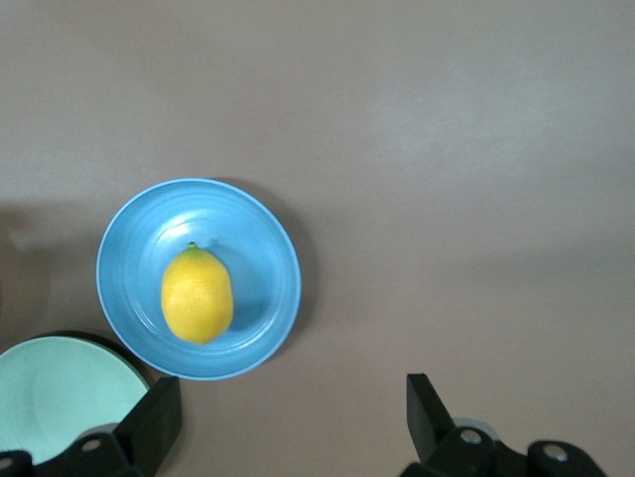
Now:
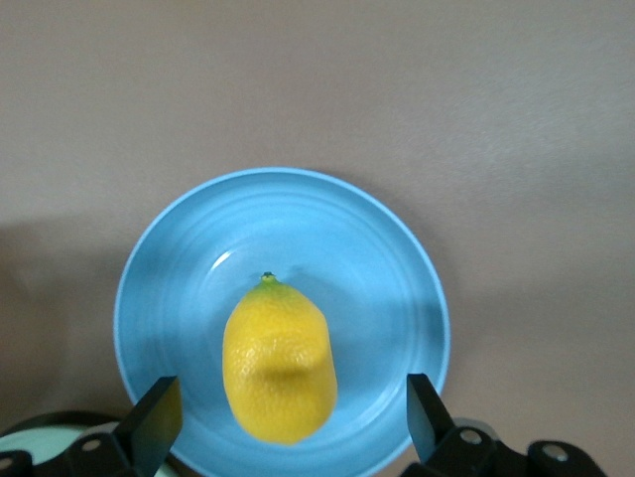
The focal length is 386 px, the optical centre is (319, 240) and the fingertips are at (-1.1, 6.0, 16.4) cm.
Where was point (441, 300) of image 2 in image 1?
[296, 269]
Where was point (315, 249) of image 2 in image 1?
[225, 229]
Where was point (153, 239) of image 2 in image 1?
[121, 219]
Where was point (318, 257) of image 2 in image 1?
[228, 234]
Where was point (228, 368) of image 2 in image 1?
[163, 295]
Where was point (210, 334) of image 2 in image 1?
[158, 279]
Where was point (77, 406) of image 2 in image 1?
[66, 327]
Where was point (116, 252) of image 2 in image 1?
[97, 227]
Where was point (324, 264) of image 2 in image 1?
[230, 239]
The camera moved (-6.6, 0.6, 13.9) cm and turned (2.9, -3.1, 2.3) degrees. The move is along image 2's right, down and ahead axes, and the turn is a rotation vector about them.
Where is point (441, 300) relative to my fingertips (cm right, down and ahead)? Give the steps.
Same point in image 1: (296, 269)
Lens distortion: small
Without the rotation = (296, 269) rotated by (-2.9, 3.1, -2.3) degrees = (318, 289)
Disparity in x = 318 − 441 = -123 px
Pixels from centre = 318 − 319 = -1 px
Depth = (focal length × move right − pixels from centre × move ahead) / disparity = (386 × (-6.6) − (-1) × 13.9) / (-123) = (-2547.6 − (-13.9)) / (-123) = -2533.7 / (-123) = 20.6 cm
Right of the camera = (x − centre x) × depth / focal length = (441 − 319) × 20.6 / 386 = 6.5 cm
Down from the camera = (y − centre y) × depth / focal length = (300 − 240) × 20.6 / 386 = 3.2 cm
From the fingertips = (right, down, depth) − fingertips = (6.5, 3.2, 20.6) − (-1.1, 6.0, 16.4) = (7.6, -2.8, 4.2) cm
Is that point where the fingertips would close? no
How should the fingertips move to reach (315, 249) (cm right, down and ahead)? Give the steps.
Same point in image 1: (225, 229)
Lens distortion: small
Without the rotation = (225, 229) rotated by (-2.9, 3.1, -2.3) degrees = (247, 252)
Disparity in x = 247 − 315 = -68 px
Pixels from centre = 247 − 319 = -72 px
Depth = (focal length × move right − pixels from centre × move ahead) / disparity = (386 × (-6.6) − (-72) × 13.9) / (-68) = (-2547.6 − (-1000.8)) / (-68) = -1546.8 / (-68) = 22.7 cm
Right of the camera = (x − centre x) × depth / focal length = (315 − 319) × 22.7 / 386 = -0.2 cm
Down from the camera = (y − centre y) × depth / focal length = (249 − 240) × 22.7 / 386 = 0.5 cm
From the fingertips = (right, down, depth) − fingertips = (-0.2, 0.5, 22.7) − (-1.1, 6.0, 16.4) = (0.9, -5.5, 6.3) cm
Is that point where the fingertips would close? no
